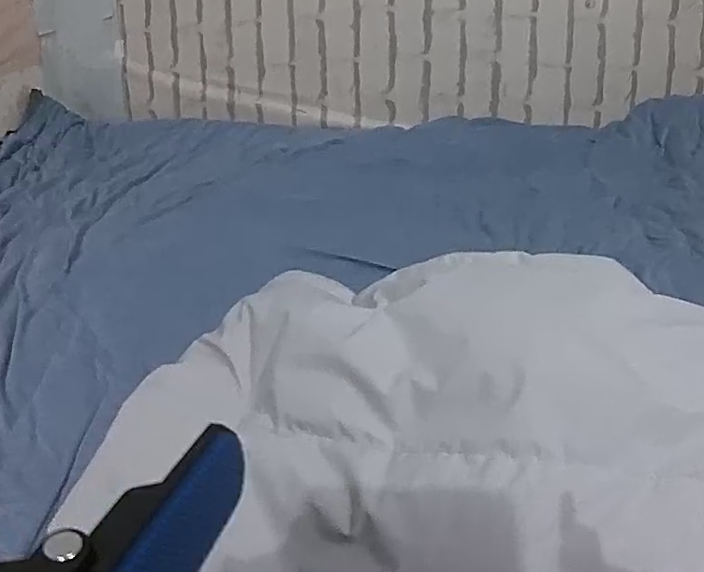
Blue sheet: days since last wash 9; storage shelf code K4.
Estimate depth: the blue bedsheet at (7, 296). Measure in inches. Answer: 30.2 inches
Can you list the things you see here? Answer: I see a puffy white quilted item, a blue sheet, a pale wall or panel with dark vertical stripes, and part of my blue and black gripper.
How far back from the lens is the spot at pixel (603, 110) in inches? Answer: 46.4 inches
How far does the spot at pixel (62, 398) sit from the blue bedsheet at (7, 296) in inches? Answer: 12.7 inches
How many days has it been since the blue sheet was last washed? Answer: 9 days
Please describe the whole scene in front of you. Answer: A puffy white quilted item lies on a wrinkled blue sheet. Behind the sheet is a pale surface with dark vertical stripes, and a blue and black gripper finger reaches in from the lower left.
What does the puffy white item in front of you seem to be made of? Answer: It seems to be made of a smooth, padded fabric.
